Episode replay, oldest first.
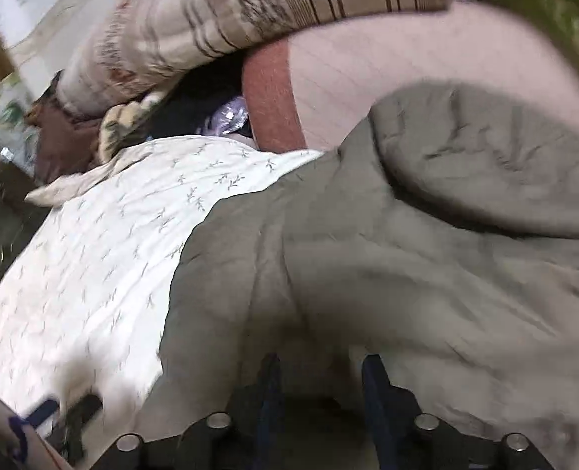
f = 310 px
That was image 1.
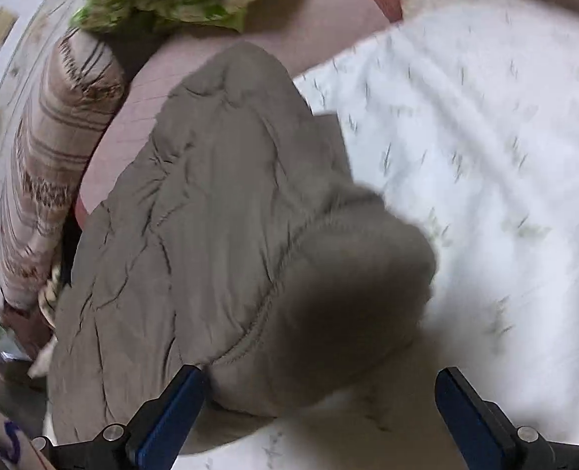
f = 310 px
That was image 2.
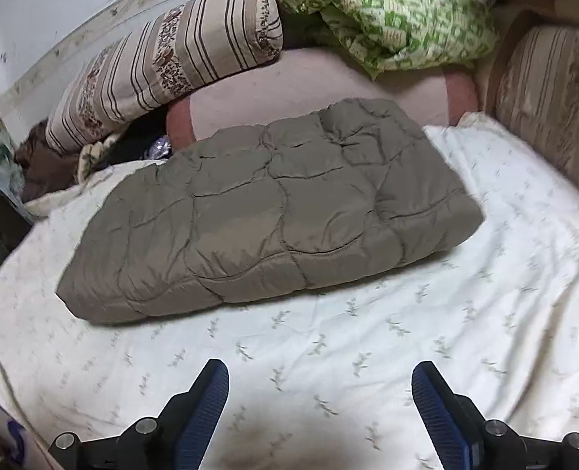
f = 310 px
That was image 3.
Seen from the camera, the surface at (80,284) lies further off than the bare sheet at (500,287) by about 4.2 centimetres.
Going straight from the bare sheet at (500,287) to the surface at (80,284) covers 49.1 centimetres.
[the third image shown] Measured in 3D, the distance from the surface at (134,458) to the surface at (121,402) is 29.6 centimetres.
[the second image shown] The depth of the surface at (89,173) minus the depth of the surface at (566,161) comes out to 39.4 centimetres.
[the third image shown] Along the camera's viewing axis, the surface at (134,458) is 5.5 centimetres out.
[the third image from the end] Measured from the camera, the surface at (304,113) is 41.6 centimetres away.
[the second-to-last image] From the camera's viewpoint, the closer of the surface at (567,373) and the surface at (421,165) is the surface at (567,373).
